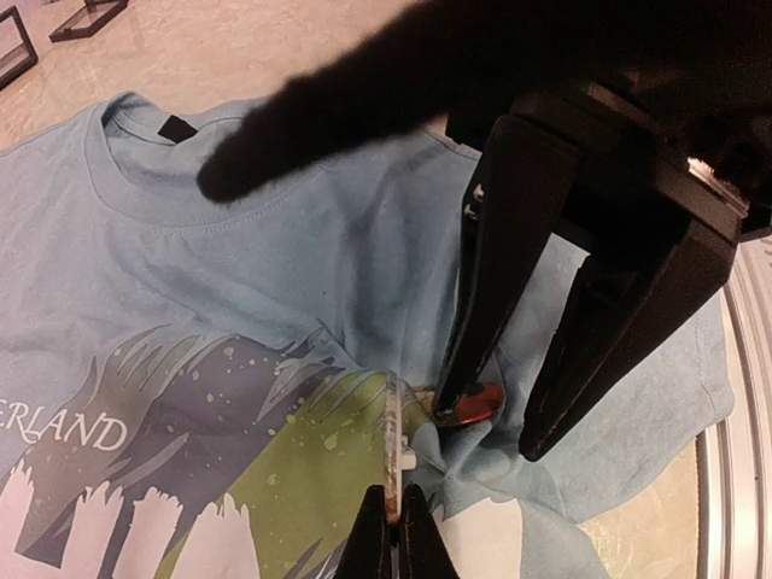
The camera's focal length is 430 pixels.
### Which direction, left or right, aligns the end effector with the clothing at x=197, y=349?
Left

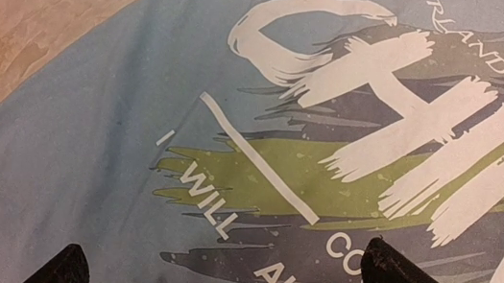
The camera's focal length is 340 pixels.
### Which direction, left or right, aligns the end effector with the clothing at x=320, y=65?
Right

